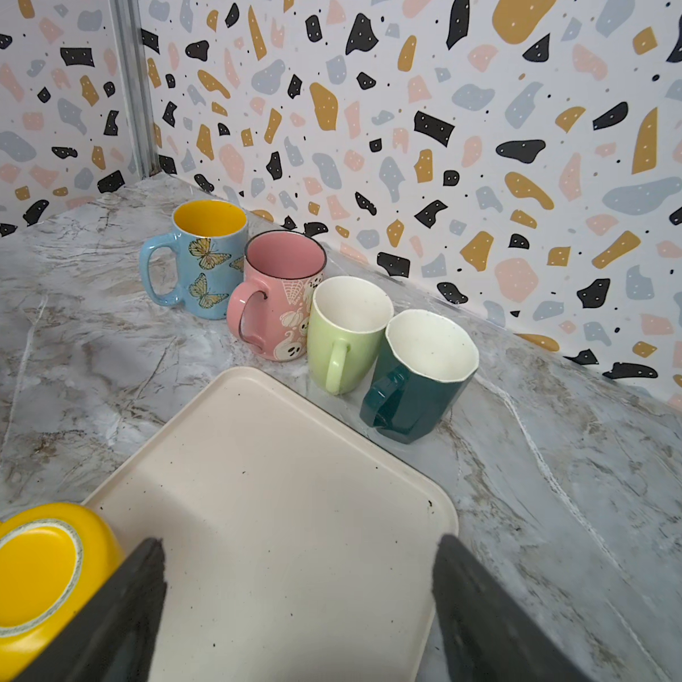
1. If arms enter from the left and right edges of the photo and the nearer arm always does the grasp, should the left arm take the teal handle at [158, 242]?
yes
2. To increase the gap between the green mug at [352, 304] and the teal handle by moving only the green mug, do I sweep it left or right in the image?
right
